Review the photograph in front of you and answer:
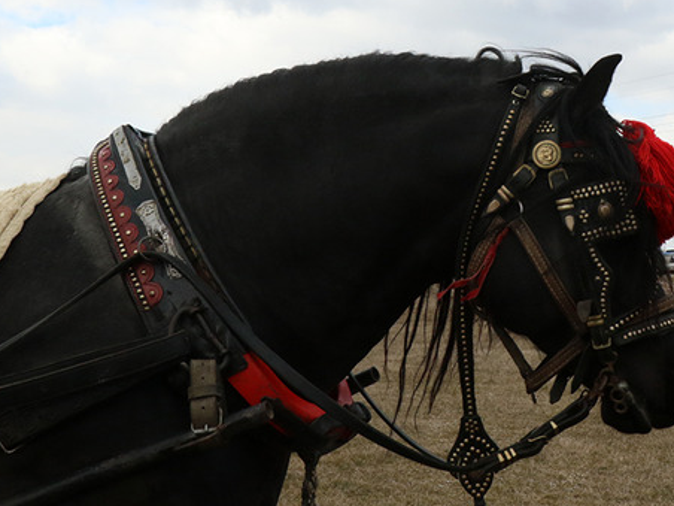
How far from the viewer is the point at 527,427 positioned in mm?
9463

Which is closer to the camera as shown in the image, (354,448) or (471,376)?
(471,376)

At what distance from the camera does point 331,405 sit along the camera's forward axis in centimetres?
220

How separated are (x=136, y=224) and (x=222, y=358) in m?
0.37

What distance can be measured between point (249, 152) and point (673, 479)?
5.83 m

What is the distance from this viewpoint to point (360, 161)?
225cm

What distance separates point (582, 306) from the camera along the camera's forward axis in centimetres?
213

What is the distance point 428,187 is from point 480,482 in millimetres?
775

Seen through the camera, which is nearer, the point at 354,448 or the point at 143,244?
the point at 143,244

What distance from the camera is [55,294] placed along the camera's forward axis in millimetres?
2189

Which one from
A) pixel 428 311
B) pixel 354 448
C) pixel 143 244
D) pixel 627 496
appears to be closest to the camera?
pixel 143 244

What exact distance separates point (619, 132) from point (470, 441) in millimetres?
870

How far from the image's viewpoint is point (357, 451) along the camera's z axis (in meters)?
8.39

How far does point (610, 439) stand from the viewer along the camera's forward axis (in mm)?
8476

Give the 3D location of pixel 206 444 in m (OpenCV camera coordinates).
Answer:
(-0.26, 0.39, 2.03)

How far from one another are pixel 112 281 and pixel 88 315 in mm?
88

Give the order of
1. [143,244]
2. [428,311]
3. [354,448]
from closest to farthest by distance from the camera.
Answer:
1. [143,244]
2. [428,311]
3. [354,448]

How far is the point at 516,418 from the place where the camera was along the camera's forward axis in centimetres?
983

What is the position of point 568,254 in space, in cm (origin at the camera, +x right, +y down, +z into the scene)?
(54, 0, 215)

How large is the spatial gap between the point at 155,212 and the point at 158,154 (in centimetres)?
20

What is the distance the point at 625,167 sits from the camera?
7.05ft

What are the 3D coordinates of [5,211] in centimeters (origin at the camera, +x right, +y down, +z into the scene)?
(-76, -10, 233)
